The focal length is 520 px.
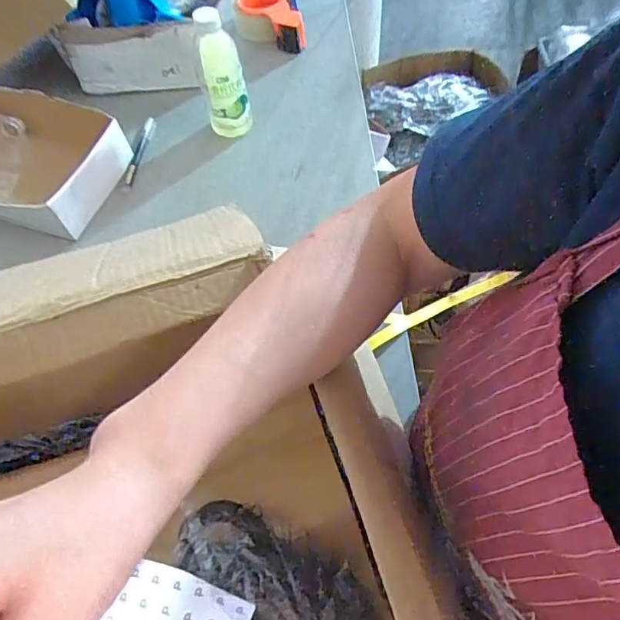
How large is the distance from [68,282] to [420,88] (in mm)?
1113

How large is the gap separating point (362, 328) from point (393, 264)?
46 millimetres

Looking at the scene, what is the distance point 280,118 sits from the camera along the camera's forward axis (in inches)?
31.32

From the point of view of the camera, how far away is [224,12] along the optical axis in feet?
2.790

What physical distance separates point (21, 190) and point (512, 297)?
72.6 cm

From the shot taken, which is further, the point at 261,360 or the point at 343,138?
the point at 343,138

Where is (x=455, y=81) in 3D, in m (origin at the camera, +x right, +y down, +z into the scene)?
(0.375, -0.587, 1.328)

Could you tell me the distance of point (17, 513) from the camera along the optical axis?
0.703 feet

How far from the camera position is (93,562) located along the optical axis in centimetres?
21.4

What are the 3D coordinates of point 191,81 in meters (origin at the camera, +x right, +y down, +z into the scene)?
(-0.181, -0.354, 0.832)

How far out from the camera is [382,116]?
1335 mm

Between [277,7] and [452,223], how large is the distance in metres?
0.688

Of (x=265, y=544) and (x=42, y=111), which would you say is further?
(x=42, y=111)

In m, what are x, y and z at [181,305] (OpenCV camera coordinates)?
(-0.099, -0.003, 0.416)

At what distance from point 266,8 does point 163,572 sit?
0.853 m

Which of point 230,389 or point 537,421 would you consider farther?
point 230,389

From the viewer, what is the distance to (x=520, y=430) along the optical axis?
0.787 ft

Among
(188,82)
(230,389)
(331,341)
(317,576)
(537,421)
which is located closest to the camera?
(537,421)

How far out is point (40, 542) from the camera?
0.206 meters

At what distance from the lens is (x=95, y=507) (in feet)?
0.724

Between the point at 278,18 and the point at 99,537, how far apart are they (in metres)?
0.835

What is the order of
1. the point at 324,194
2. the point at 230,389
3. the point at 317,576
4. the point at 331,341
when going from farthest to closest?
1. the point at 324,194
2. the point at 317,576
3. the point at 331,341
4. the point at 230,389

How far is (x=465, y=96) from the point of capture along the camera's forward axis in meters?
1.283
